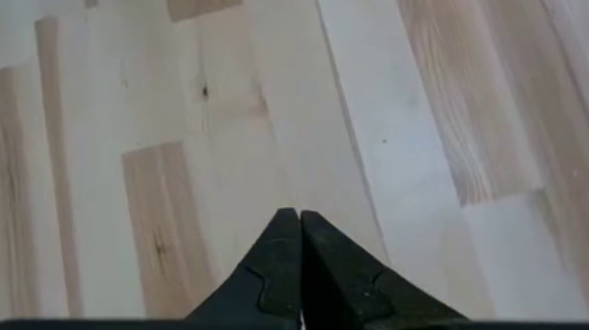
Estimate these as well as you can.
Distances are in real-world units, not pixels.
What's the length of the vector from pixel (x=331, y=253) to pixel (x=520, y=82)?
About 21.0 cm
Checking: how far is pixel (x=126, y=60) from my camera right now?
About 26.5 cm
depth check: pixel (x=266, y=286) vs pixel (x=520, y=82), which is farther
Pixel (x=520, y=82)
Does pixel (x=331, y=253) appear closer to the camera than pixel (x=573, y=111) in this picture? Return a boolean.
True
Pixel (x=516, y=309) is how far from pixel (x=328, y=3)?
About 19.0 cm
